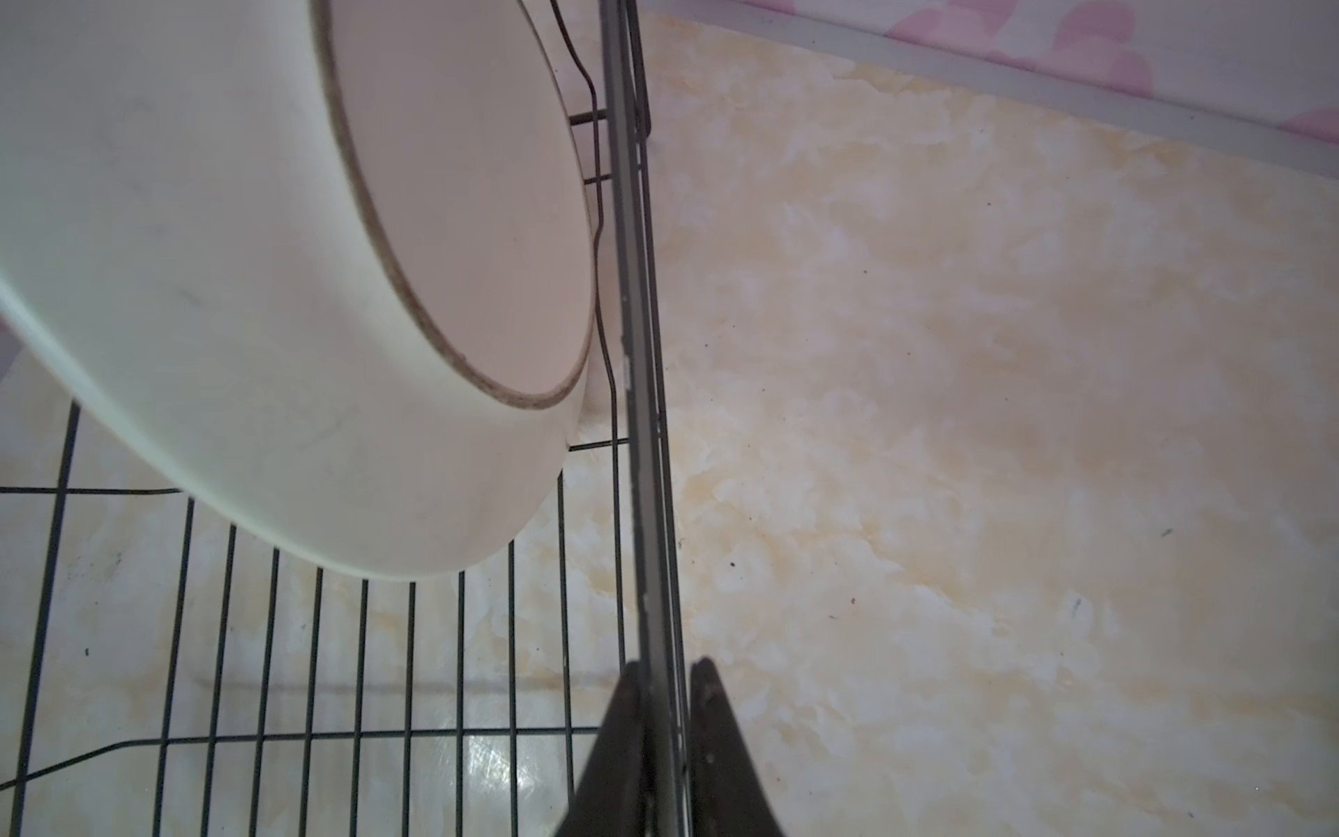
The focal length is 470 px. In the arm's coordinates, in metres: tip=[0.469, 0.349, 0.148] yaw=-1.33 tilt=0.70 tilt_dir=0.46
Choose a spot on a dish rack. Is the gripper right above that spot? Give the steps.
Dish rack: at (657, 640)
Where the gripper would land: (660, 689)
Offset right in the picture ≈ 0.003 m
Offset up in the picture ≈ 0.013 m
Picture right, in the arm's axes = (cos(yaw), sin(yaw)) = (cos(-1.33), sin(-1.33)) = (0.238, -0.971)
Picture up, in the arm's axes = (-sin(yaw), cos(yaw)) = (0.971, 0.238)
Move = offset right * picture right + offset up * picture up = 0.003 * (0.238, -0.971) + 0.013 * (0.971, 0.238) = (0.013, 0.000) m
Target = tip + move = (0.469, 0.349) + (0.013, 0.000) = (0.482, 0.349) m
Distance to move = sqrt(0.013^2 + 0.000^2) = 0.013 m
Lined up (within 0.02 m)? 0.013 < 0.02, so yes
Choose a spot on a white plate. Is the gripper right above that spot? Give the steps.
White plate: at (295, 234)
Where the gripper would land: (660, 689)
Offset right in the picture ≈ -0.052 m
Offset up in the picture ≈ 0.074 m
Picture right, in the arm's axes = (cos(yaw), sin(yaw)) = (cos(-1.33), sin(-1.33)) = (0.238, -0.971)
Picture up, in the arm's axes = (-sin(yaw), cos(yaw)) = (0.971, 0.238)
Move = offset right * picture right + offset up * picture up = -0.052 * (0.238, -0.971) + 0.074 * (0.971, 0.238) = (0.059, 0.068) m
Target = tip + move = (0.469, 0.349) + (0.059, 0.068) = (0.528, 0.417) m
Distance to move = sqrt(0.059^2 + 0.068^2) = 0.090 m
Lined up (within 0.02 m)? 0.090 >= 0.02, so no
